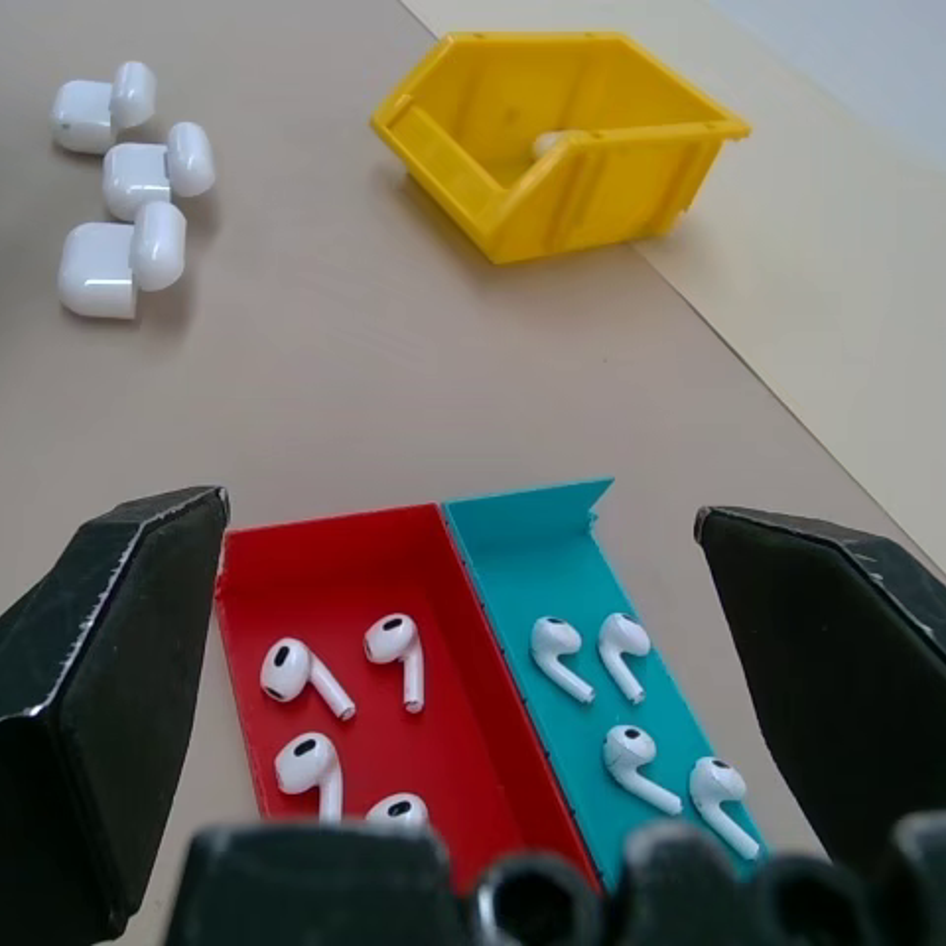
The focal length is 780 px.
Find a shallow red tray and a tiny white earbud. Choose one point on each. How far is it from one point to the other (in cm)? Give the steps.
Shallow red tray: at (314, 582), depth ≈ 25.6 cm
Tiny white earbud: at (554, 639), depth ≈ 25.6 cm
Offset across the image ≈ 8.1 cm
Depth offset = 25.6 − 25.6 = 0.0 cm
Total distance = √(offset across the image² + depth offset²) = √(8.1² + 0.0²) = 8.1 cm
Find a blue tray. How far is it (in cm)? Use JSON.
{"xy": [537, 562], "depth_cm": 28.4}
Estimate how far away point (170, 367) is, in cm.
30.9
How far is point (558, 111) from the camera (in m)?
0.48
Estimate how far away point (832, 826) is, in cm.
7.4
